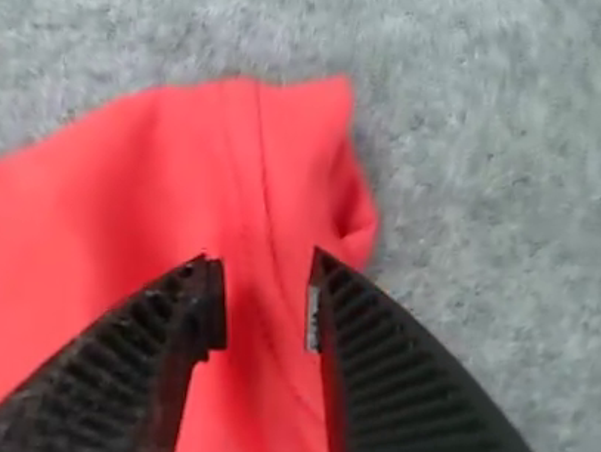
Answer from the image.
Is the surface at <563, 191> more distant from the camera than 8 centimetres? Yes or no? Yes.
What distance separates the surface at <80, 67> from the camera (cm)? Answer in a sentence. The picture puts the surface at <80, 67> at a depth of 16.7 centimetres.
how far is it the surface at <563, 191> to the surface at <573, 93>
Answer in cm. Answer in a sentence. The vector from the surface at <563, 191> to the surface at <573, 93> has a length of 2.6 centimetres.
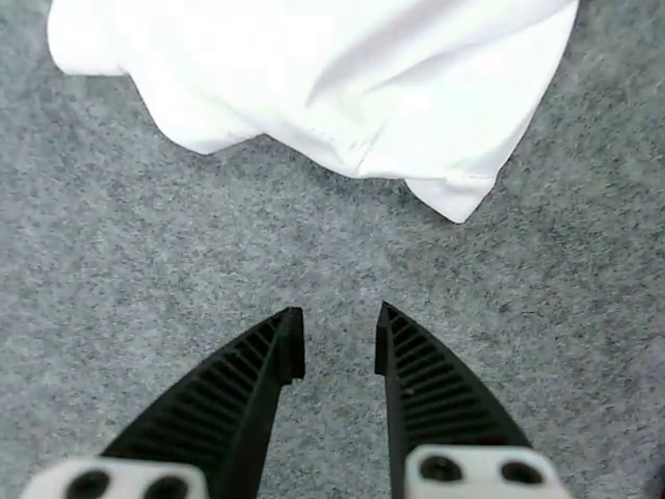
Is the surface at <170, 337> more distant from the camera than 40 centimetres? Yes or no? No.
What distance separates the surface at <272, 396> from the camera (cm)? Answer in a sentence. The picture puts the surface at <272, 396> at a depth of 11.4 centimetres.
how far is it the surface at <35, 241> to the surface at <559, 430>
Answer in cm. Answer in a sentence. The vector from the surface at <35, 241> to the surface at <559, 430> has a length of 23.5 centimetres.
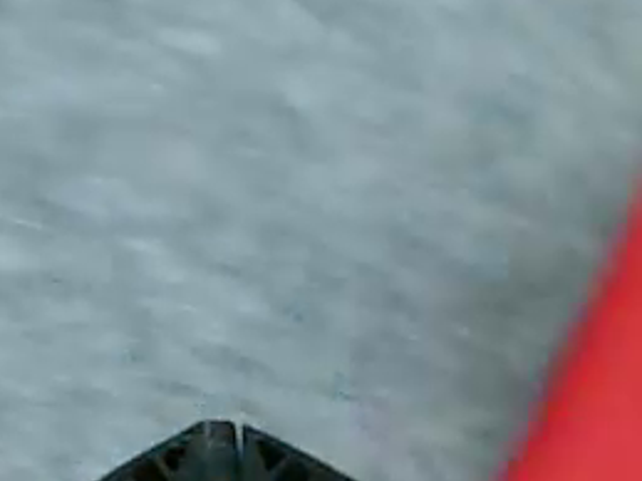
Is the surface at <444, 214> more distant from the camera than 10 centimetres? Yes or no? Yes.
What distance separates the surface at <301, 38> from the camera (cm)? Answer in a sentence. The picture puts the surface at <301, 38> at a depth of 19.8 centimetres.
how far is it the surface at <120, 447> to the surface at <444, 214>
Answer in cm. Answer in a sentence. The vector from the surface at <120, 447> to the surface at <444, 214> has a length of 7.1 centimetres.
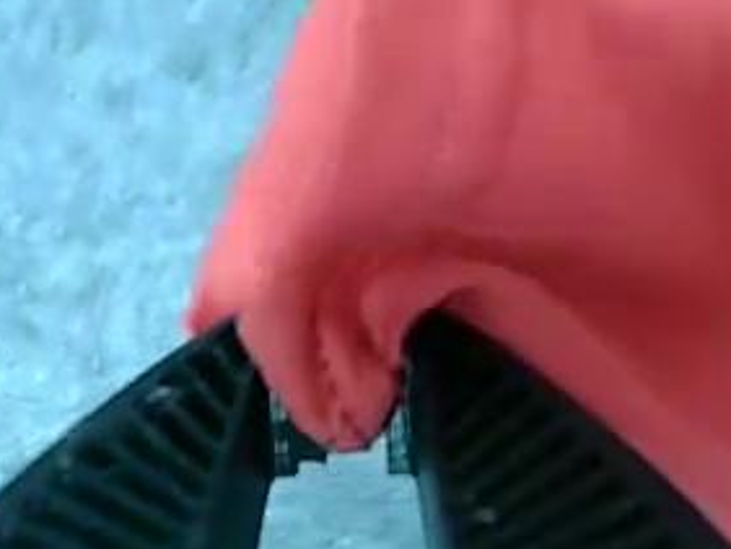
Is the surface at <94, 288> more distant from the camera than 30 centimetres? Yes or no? No.
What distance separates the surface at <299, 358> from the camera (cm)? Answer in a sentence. The picture puts the surface at <299, 358> at a depth of 12.1 centimetres.
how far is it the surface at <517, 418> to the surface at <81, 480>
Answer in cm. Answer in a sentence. The vector from the surface at <517, 418> to the surface at <81, 480> has a length of 3.7 centimetres.
